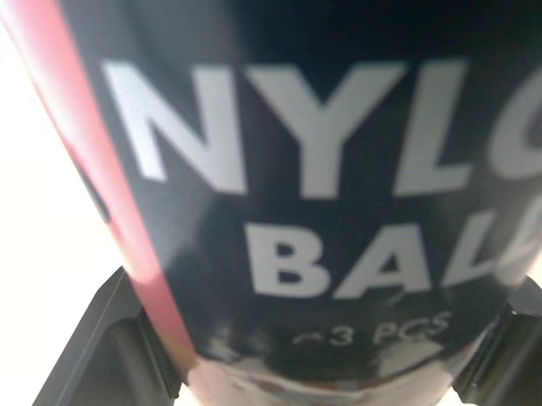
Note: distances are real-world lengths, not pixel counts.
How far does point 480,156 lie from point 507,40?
0.046 feet

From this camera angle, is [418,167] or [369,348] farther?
[369,348]

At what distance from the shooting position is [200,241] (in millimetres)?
52

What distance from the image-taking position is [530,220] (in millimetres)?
53

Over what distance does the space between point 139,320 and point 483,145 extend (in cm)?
6.3

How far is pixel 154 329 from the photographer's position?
0.063 metres

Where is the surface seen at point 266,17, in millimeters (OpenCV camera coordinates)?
(-1, -19, 35)

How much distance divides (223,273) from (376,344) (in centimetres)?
3.3

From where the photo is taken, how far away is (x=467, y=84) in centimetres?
3.8

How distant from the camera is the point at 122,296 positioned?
6.4 centimetres

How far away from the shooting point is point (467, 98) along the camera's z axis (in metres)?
0.039

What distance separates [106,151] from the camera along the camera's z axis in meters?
0.049

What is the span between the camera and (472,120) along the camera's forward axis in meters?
0.041

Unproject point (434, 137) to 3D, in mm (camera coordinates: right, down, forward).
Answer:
(20, -8, 41)

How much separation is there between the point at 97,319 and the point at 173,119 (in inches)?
1.64

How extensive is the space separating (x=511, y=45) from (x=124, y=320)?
70 millimetres

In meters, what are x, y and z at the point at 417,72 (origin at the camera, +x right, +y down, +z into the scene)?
(0.016, -0.015, 0.037)

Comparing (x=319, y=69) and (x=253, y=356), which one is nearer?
(x=319, y=69)

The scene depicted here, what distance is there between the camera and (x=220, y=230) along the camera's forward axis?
0.165 ft

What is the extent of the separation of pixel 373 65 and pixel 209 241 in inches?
1.32
